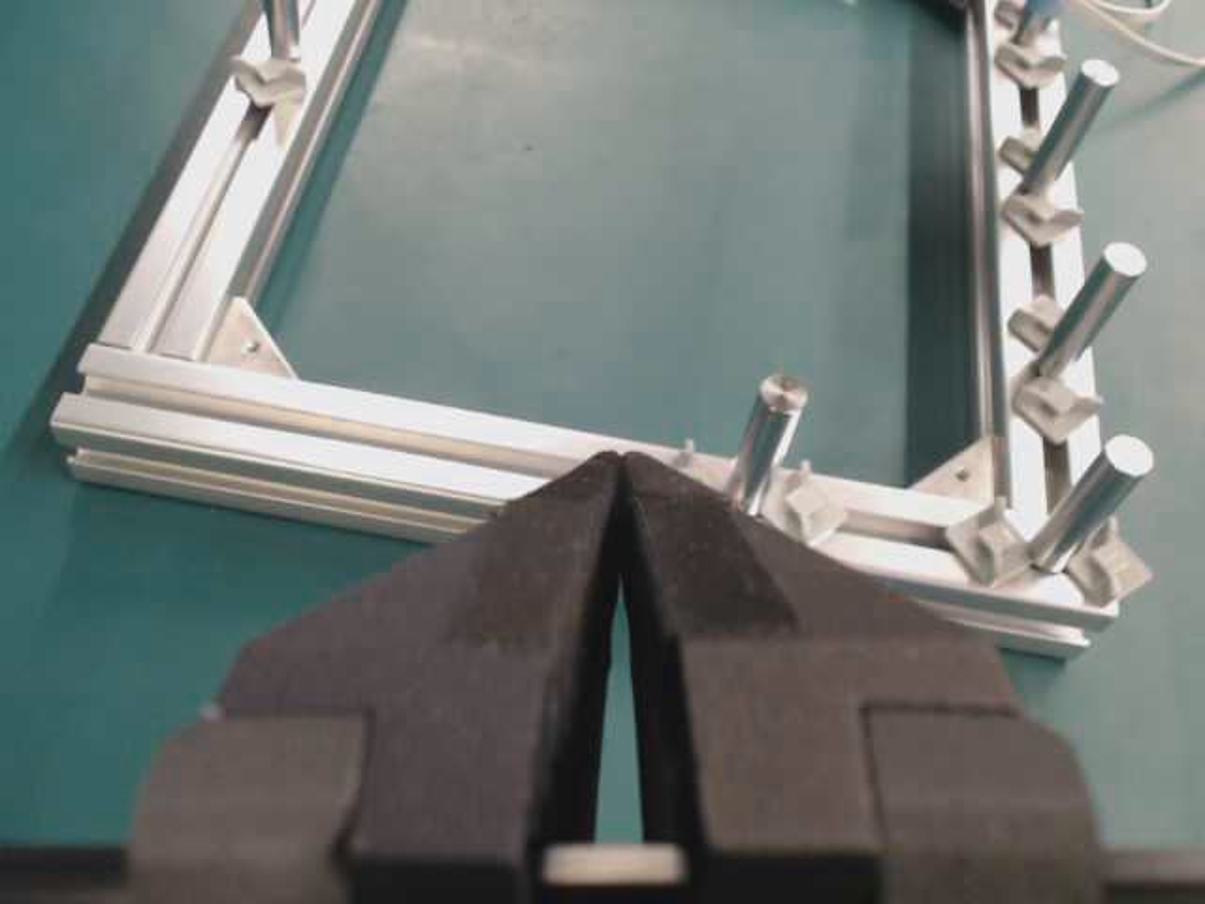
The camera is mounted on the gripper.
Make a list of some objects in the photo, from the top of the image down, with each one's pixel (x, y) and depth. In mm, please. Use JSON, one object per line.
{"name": "silver metal rod", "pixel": [1089, 91], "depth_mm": 380}
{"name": "silver metal rod", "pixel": [1121, 266], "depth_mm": 335}
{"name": "aluminum extrusion frame", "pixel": [157, 409], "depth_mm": 339}
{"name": "silver metal rod", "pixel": [772, 422], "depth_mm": 306}
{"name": "silver metal rod", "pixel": [1123, 462], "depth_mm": 298}

